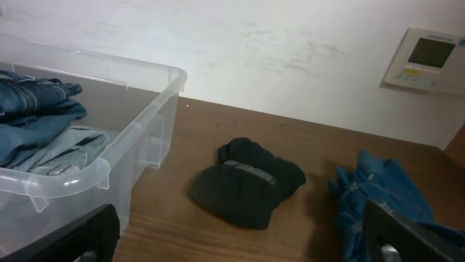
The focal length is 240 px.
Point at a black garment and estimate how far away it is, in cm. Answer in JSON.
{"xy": [236, 191], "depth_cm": 29.9}
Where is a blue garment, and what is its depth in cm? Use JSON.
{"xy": [378, 182], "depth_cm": 34.4}
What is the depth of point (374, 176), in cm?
34.9
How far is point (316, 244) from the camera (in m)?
0.30
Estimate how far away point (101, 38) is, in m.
0.58
